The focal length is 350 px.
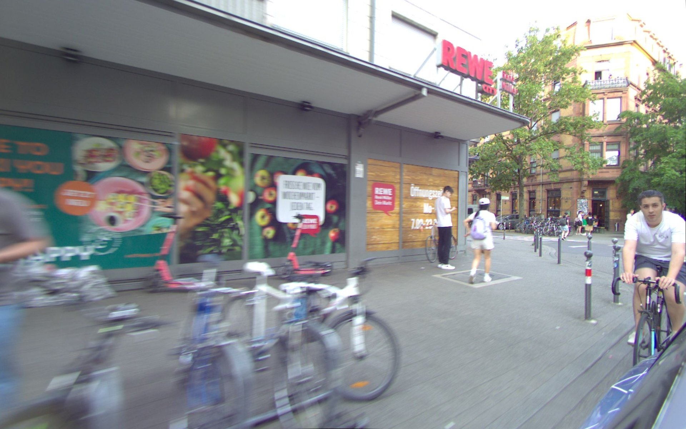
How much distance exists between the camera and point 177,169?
19.5 feet

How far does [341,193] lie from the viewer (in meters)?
7.92

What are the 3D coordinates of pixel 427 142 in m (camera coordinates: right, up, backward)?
(2.41, 1.77, -9.59)

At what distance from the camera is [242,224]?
21.8ft

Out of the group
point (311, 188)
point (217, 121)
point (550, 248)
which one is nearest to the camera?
point (217, 121)

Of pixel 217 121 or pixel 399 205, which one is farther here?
pixel 399 205

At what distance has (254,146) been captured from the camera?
265 inches

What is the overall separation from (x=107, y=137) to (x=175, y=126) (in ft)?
3.27

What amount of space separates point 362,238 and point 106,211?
4975 mm

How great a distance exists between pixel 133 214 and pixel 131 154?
0.90 meters

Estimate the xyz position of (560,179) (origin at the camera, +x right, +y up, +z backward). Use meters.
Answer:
(20.82, 2.80, -33.18)

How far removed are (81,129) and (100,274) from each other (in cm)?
205

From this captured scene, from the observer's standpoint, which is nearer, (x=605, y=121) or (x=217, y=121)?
(x=217, y=121)

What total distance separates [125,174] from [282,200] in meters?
2.73

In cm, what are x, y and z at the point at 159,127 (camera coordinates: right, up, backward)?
(-290, 130, -576)

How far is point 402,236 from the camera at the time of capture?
9.07 m

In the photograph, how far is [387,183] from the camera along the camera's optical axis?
8.76 m

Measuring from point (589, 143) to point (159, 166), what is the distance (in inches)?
1369

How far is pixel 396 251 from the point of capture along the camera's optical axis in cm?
894

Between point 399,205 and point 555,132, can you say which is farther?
point 555,132

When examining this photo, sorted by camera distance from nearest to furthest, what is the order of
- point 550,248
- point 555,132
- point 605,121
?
point 550,248 → point 605,121 → point 555,132

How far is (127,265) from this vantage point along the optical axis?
5546 mm

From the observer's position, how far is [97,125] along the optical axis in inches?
209
